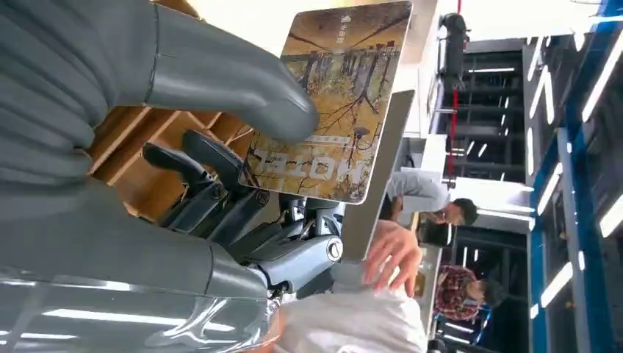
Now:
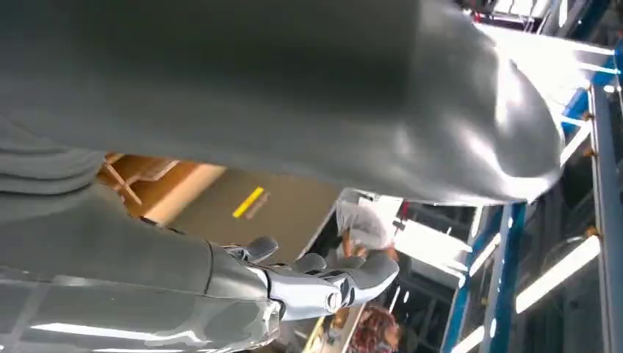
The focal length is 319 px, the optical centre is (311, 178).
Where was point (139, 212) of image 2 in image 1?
hidden
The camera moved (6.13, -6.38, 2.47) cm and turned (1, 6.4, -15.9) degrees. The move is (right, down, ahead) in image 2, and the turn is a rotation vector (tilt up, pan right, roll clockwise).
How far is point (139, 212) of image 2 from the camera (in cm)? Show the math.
Same point in image 1: hidden, so can't triangulate
Estimated depth ≈ 31.1 cm
